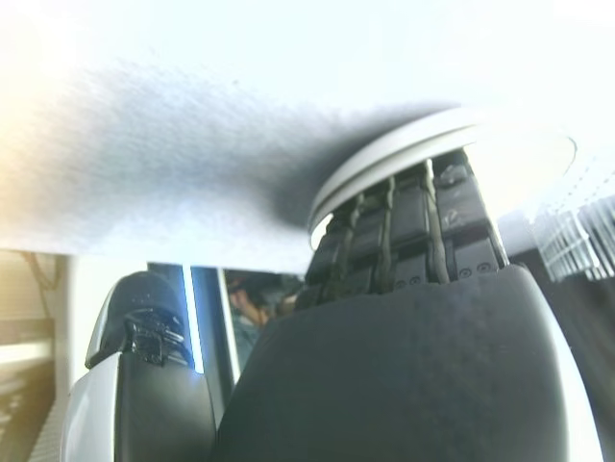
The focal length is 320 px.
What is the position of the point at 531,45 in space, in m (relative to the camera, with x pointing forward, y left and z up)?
(0.160, -0.104, 0.103)

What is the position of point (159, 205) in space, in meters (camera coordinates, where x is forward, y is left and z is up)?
(0.197, 0.105, 0.025)

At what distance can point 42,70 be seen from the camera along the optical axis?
0.331 feet

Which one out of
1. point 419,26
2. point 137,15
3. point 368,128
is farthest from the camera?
point 368,128

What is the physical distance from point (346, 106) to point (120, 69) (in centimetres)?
9.8

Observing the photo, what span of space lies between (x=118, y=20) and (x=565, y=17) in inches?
7.48

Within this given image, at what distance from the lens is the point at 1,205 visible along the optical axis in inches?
6.05

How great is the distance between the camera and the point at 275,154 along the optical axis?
18.3 cm

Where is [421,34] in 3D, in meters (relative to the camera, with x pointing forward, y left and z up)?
(0.135, -0.039, 0.090)

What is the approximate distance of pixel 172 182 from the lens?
0.18 metres

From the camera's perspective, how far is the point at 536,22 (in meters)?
0.15

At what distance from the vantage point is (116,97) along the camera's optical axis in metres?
0.12

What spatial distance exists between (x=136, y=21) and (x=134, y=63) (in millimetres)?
16

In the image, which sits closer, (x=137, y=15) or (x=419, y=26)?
(x=137, y=15)

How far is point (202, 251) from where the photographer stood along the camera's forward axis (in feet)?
0.94

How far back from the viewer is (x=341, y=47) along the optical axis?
12.9 centimetres

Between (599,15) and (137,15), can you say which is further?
(599,15)

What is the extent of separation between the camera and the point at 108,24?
0.09 meters

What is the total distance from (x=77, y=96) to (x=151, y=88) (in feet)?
0.08

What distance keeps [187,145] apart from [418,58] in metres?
0.12

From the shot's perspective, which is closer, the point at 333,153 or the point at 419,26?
the point at 419,26

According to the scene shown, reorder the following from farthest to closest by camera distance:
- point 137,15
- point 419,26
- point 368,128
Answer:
point 368,128 > point 419,26 > point 137,15

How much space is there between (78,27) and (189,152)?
7.1 centimetres
